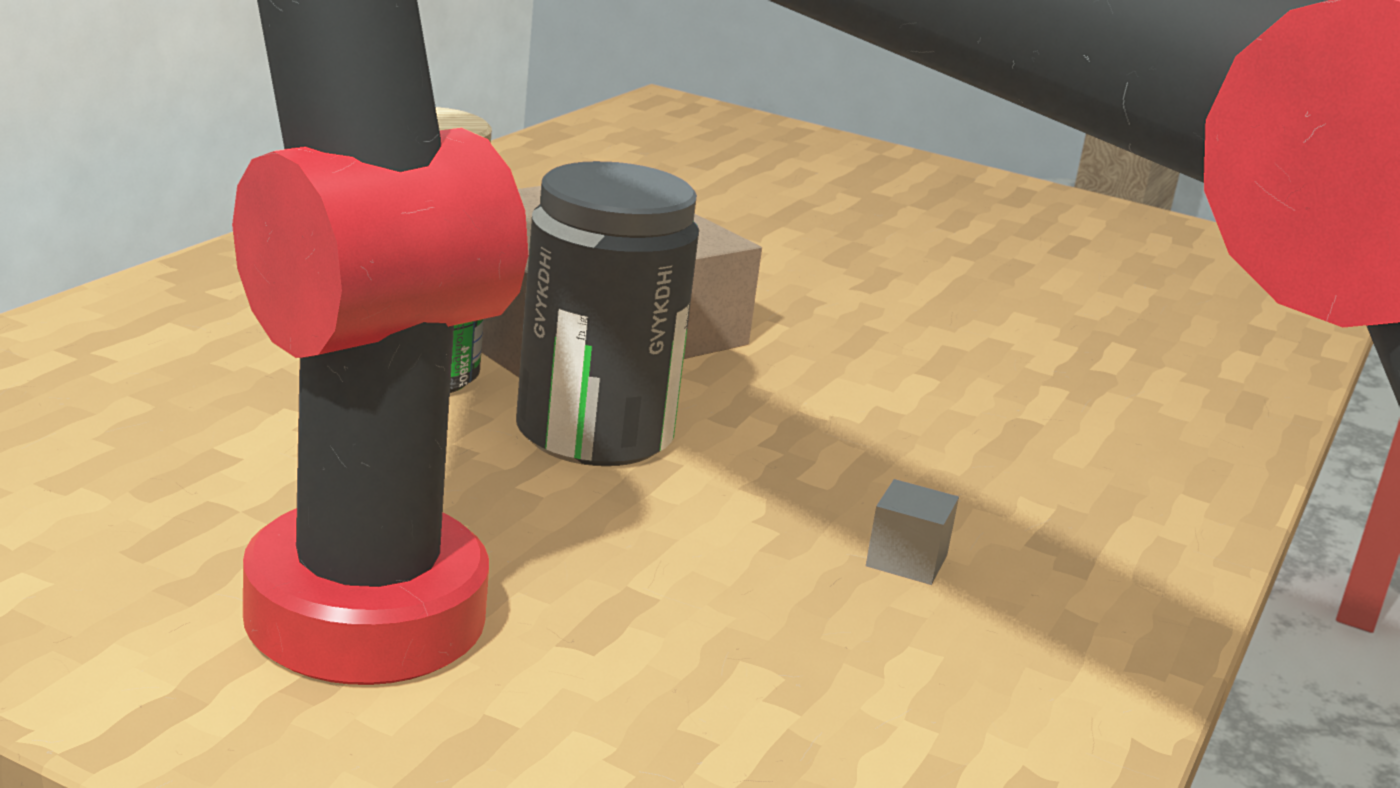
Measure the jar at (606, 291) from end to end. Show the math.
Actual size ≈ 15.4 cm
Edges: (586, 464), (622, 163)
Apparent size = √((622 − 586)² + (464 − 163)²) = 303 px
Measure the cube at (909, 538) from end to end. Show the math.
Actual size ≈ 4.4 cm
Edges: (899, 575), (923, 487)
Apparent size = √((923 − 899)² + (575 − 487)²) = 91 px
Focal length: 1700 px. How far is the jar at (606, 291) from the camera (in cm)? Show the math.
Distance from the camera = focal length × actual size ÷ apparent size = 1700 × 15.4 ÷ 303 = 86.4 cm
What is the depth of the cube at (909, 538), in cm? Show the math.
Distance from the camera = focal length × actual size ÷ apparent size = 1700 × 4.4 ÷ 91 = 82.2 cm
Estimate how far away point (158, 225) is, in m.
1.258
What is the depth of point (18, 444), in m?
0.819
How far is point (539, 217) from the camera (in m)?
0.838
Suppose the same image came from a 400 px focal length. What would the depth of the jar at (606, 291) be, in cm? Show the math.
Distance from the camera = focal length × actual size ÷ apparent size = 400 × 15.4 ÷ 303 = 20.3 cm
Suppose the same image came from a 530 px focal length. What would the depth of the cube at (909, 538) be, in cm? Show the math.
Distance from the camera = focal length × actual size ÷ apparent size = 530 × 4.4 ÷ 91 = 25.6 cm
